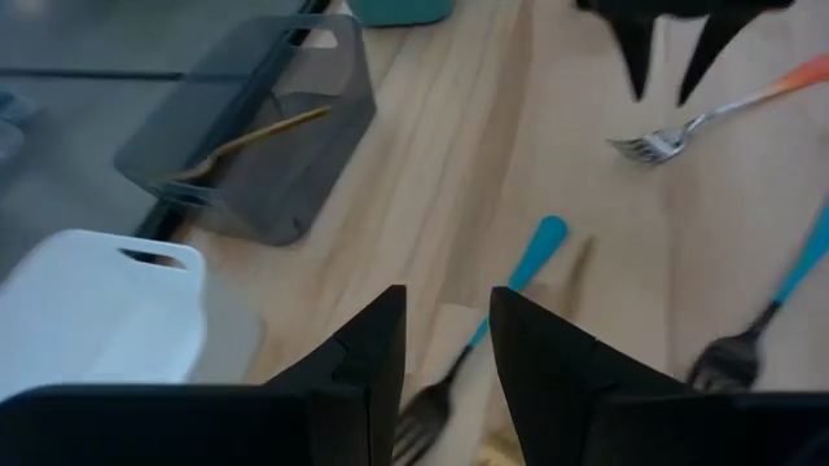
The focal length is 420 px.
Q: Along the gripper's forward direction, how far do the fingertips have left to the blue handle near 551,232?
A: 177mm
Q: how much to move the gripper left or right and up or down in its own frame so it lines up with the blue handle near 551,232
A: right by 81mm / down by 41mm
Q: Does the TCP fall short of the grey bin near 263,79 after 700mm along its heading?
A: no
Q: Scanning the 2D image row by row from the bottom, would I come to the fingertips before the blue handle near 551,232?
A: yes
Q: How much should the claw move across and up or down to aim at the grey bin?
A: left by 174mm / up by 61mm
